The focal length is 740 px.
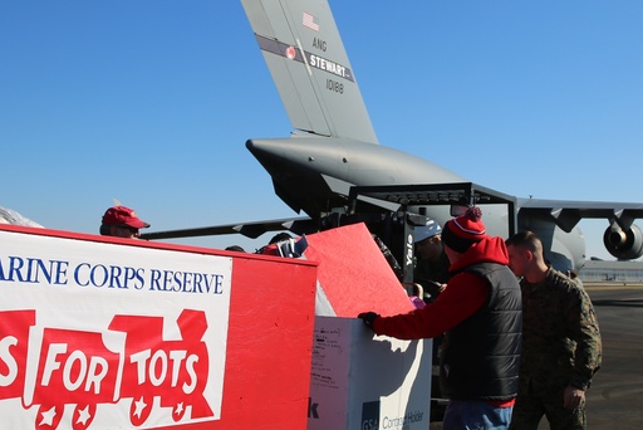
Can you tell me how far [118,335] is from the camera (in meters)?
2.91

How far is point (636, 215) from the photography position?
73.9 ft

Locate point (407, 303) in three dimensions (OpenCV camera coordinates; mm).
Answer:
(583, 592, 5000)

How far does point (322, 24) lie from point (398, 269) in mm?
5344

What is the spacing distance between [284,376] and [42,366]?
128 cm

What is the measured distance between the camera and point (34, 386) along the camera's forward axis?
2.64 meters

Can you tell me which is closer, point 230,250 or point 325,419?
point 230,250

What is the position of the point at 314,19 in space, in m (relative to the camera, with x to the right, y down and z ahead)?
(-0.09, -2.85, 10.75)

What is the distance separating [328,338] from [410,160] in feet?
24.2

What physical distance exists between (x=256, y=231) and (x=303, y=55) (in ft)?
33.9

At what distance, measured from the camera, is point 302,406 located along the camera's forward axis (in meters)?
3.75

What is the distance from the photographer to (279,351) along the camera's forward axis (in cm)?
359

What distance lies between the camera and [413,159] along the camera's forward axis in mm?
11223

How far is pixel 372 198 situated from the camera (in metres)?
7.78

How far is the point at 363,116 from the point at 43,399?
9.30 meters

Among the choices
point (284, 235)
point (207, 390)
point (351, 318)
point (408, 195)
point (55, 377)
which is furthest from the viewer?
point (408, 195)

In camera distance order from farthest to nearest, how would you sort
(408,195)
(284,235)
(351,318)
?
1. (408,195)
2. (284,235)
3. (351,318)

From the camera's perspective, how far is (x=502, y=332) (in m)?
4.36

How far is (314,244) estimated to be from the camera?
4545 millimetres

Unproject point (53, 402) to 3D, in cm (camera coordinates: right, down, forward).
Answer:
(-94, 66, 269)

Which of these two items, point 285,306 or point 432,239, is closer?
point 285,306

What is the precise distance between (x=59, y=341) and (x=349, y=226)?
2421mm
